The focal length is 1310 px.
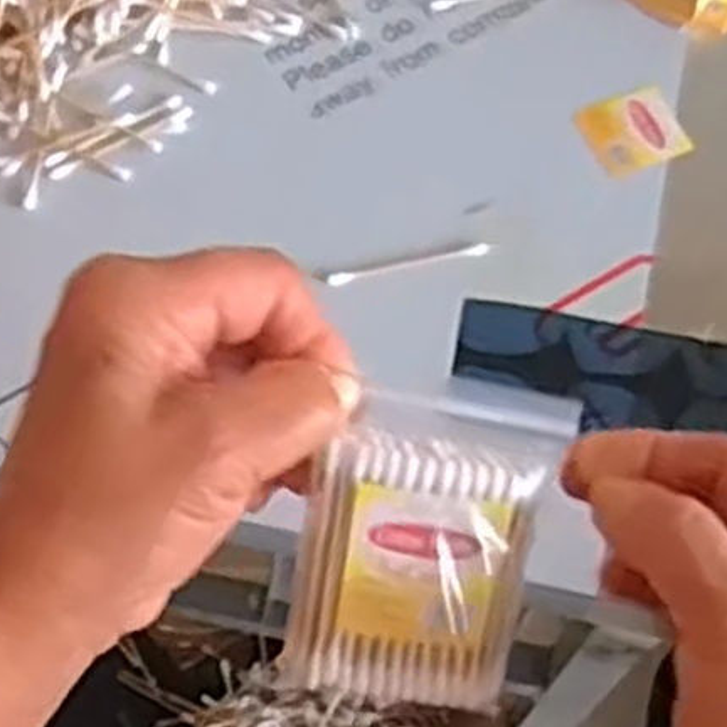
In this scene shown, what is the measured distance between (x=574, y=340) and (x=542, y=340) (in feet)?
0.044

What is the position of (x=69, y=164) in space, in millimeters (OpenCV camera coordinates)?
(-133, -90, 597)

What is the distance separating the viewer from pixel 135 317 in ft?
0.984

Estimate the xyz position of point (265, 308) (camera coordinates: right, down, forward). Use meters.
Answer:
(-0.024, -0.013, 0.320)

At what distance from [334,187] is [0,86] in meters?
0.160

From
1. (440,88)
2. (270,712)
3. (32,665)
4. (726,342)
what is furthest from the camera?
(270,712)

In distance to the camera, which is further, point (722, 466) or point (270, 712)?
point (270, 712)

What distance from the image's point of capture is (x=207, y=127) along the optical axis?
0.612 metres

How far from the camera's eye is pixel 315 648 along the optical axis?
34.4 centimetres

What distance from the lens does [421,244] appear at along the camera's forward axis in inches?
23.32

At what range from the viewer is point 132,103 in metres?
0.609

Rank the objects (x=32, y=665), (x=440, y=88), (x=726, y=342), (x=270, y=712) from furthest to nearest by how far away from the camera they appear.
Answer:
(x=270, y=712) → (x=440, y=88) → (x=726, y=342) → (x=32, y=665)

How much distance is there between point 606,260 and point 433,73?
0.126 metres

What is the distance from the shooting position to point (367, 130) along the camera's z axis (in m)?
0.620

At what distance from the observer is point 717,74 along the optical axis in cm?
63.1

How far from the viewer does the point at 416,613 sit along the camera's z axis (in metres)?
0.341

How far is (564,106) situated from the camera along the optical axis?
62.5cm

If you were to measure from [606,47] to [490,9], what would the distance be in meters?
0.058

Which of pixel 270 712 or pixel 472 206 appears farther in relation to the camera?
pixel 270 712

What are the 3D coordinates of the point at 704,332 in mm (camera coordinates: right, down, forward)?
(146, -12, 572)

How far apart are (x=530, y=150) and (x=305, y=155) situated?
103 millimetres

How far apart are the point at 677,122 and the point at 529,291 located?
11.7 cm

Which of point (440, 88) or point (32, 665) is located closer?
point (32, 665)
